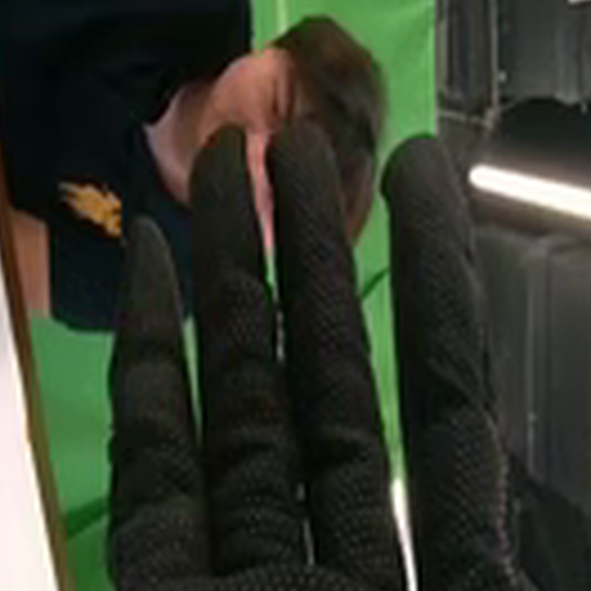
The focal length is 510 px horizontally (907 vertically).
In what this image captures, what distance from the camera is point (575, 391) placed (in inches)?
65.27

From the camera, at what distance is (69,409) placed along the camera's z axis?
1264 millimetres

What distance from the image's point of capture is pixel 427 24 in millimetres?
1458

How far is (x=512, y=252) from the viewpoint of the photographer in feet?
5.966

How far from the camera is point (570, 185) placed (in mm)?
1560

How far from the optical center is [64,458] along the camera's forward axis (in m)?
1.268

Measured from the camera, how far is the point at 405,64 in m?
1.448
